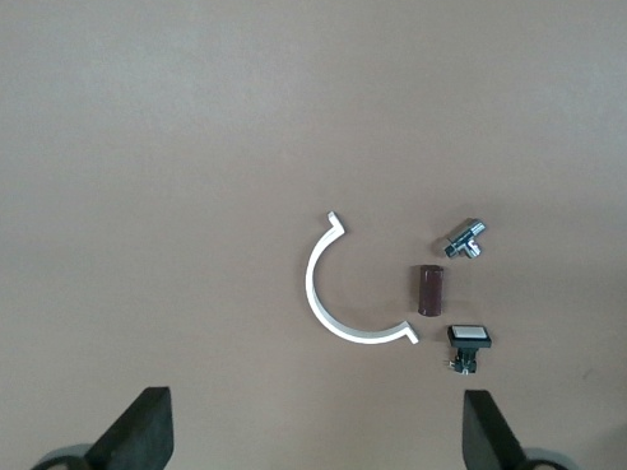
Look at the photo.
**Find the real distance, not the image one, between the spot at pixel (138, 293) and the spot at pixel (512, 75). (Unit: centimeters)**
54.7 cm

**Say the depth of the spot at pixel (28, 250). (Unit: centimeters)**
66.3 cm

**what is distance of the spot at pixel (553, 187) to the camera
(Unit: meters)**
0.598 m

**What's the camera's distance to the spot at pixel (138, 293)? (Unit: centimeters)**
66.5 cm

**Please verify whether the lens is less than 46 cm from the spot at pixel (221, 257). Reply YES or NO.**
NO

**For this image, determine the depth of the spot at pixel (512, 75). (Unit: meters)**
0.574 m

